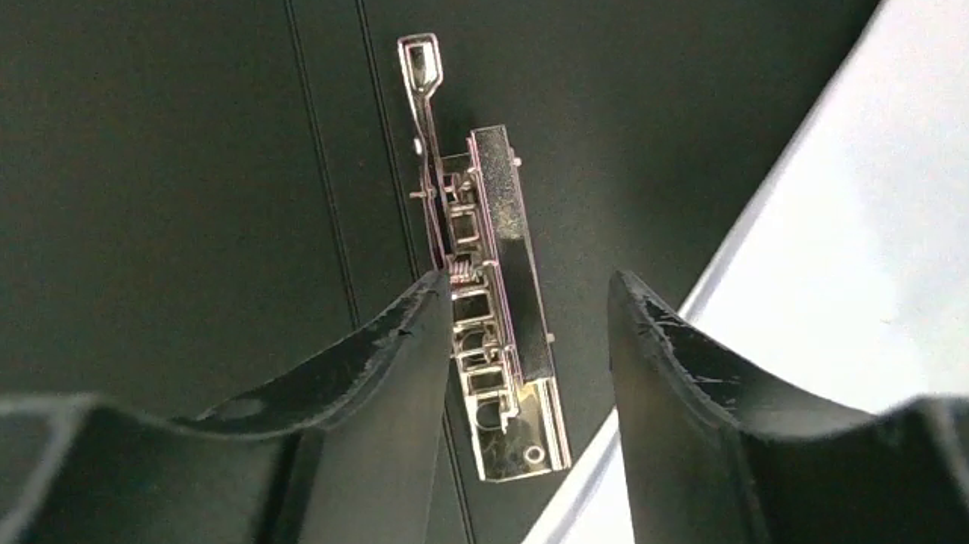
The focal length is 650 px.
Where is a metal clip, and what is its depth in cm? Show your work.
Pixel: (469, 192)
Edges: (433, 263), (530, 245)
Size in the image = sqrt((530 - 433)^2 + (263 - 245)^2) = 99 px
Physical size: about 2.8 cm
Depth = focal length * physical size / size in the image = 650 * 2.8 / 99 = 18.4 cm
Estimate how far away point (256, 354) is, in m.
0.185
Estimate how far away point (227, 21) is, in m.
0.179
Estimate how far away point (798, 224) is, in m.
0.205
